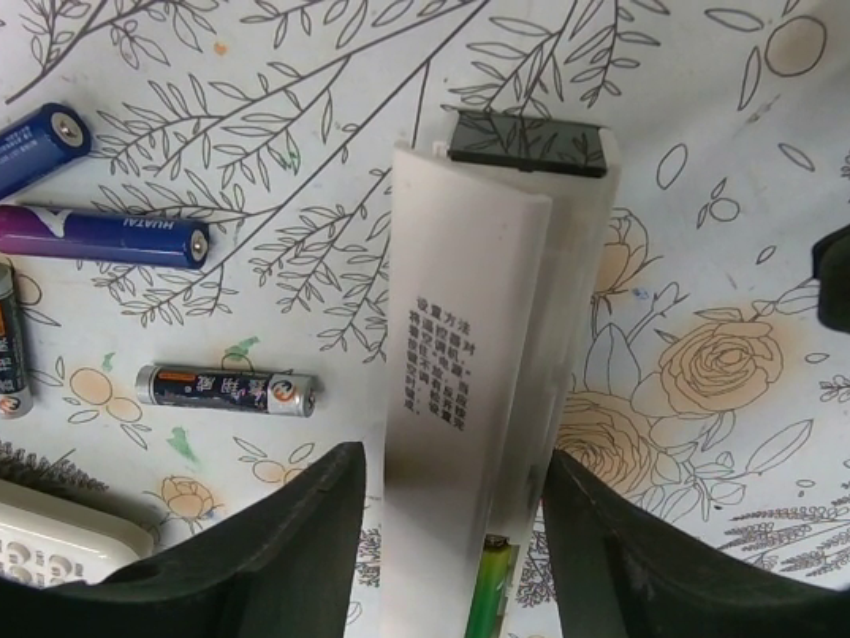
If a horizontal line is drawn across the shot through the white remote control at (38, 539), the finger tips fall above it.
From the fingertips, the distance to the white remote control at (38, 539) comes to 11.9 centimetres.
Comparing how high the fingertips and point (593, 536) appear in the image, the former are higher.
